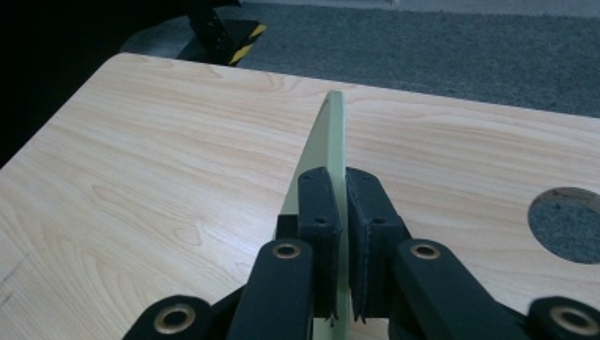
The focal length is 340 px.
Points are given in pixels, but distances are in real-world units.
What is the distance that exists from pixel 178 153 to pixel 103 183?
8.4cm

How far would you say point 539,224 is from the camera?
21.7 centimetres

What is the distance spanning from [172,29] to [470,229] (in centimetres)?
178.6

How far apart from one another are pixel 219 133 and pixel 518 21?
1207mm

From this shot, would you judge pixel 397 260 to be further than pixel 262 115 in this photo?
No

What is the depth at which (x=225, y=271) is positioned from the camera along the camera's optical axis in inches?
9.84

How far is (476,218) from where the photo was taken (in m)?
0.219

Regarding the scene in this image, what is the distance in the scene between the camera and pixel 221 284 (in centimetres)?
24.6

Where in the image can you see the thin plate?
(331,134)

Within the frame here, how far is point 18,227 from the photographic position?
34.3cm

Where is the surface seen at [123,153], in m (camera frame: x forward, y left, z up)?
(0.358, 0.183, 0.017)

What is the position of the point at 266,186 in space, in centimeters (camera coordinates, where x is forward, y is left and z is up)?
(28.1, 2.7, -1.4)

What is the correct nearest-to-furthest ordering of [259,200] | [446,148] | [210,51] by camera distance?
[446,148] → [259,200] → [210,51]

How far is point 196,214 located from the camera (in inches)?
11.29

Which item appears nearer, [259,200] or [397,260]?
[397,260]

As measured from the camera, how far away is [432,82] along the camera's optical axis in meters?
1.083

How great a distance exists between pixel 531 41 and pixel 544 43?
0.112 ft

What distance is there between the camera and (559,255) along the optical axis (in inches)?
7.74
